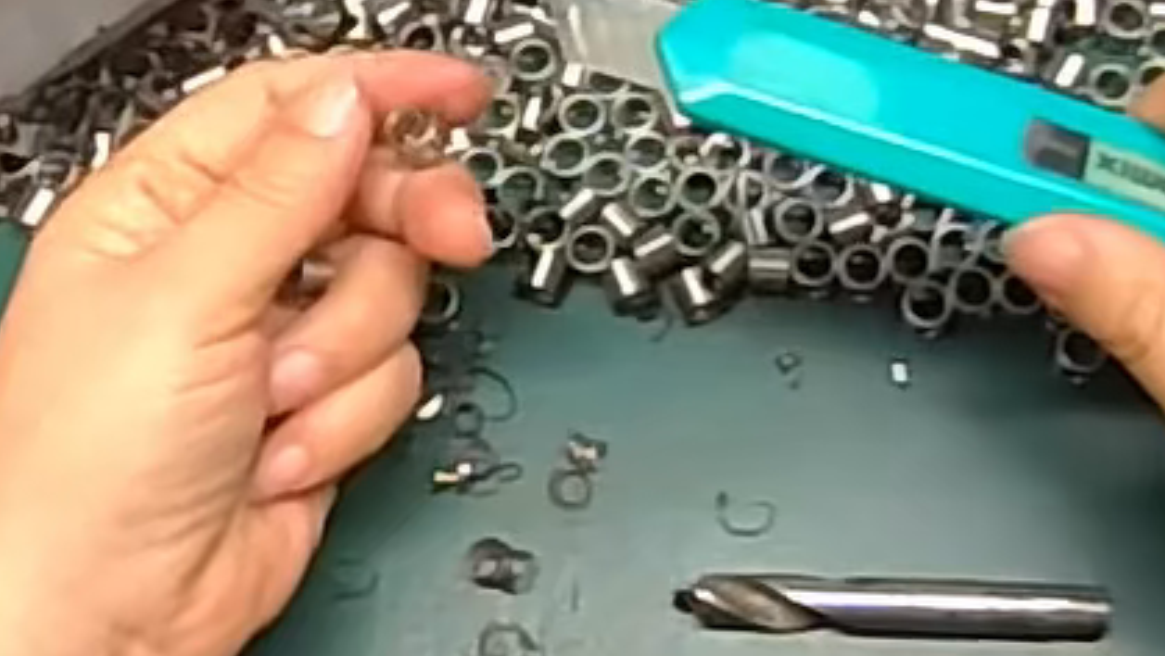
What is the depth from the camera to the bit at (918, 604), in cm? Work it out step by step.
Edges: (672, 599), (1111, 615)
Real size parallel to the image plane ≈ 8.3 cm
Size in the image = √((1111 − 672)² + (615 − 599)²) = 439 px
Focal length ≈ 1620 px
Distance = focal length × real size / size in the image = 1620 × 8.3 / 439 = 30.6 cm
